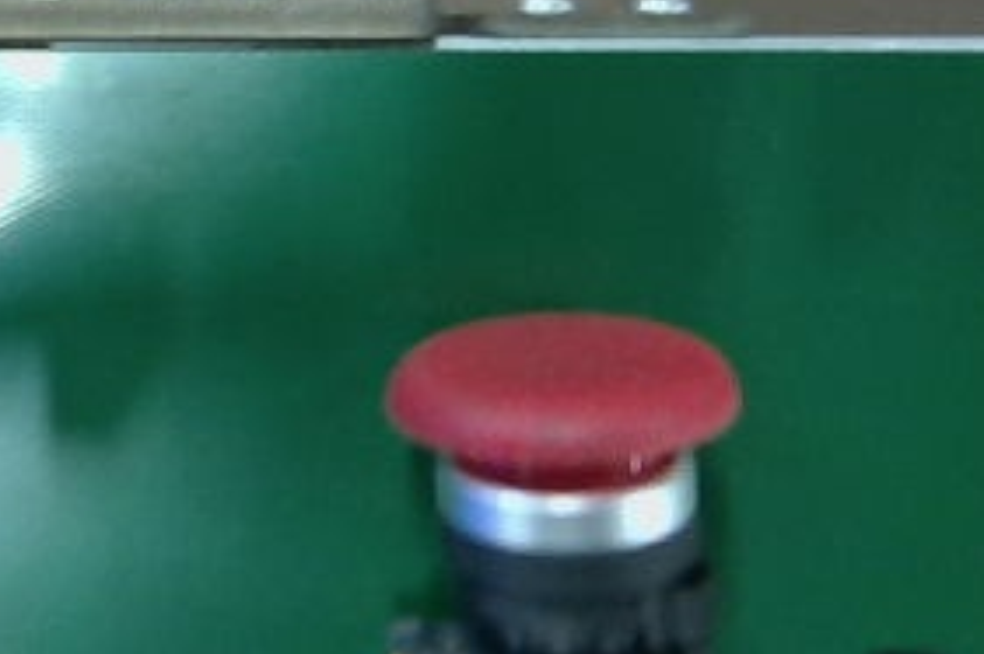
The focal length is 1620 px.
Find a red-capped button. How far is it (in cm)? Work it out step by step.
Pixel: (530, 396)
Opposite edges: (386, 400), (740, 400)
Size in the image = 740 − 386 = 354 px
Actual size ≈ 4.4 cm
Depth = focal length × actual size / size in the image = 1620 × 4.4 / 354 = 20.1 cm
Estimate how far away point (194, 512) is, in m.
0.208
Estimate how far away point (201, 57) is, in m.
0.201
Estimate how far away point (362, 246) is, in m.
0.205
